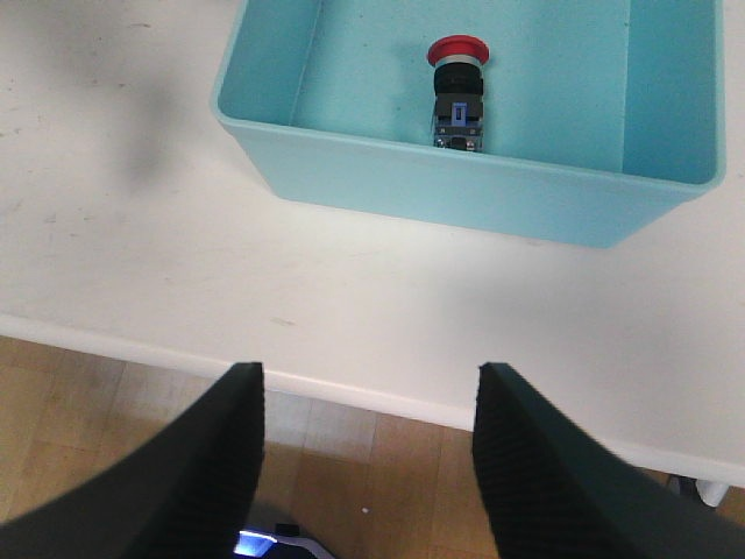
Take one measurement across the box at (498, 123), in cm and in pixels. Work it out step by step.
Physical span ~ 23.2 cm
Endpoints: (222, 123), (722, 123)
Apparent span = 722 - 222 = 500 px
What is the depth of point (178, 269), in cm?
36.1
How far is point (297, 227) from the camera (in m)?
0.37
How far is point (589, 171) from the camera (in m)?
0.26
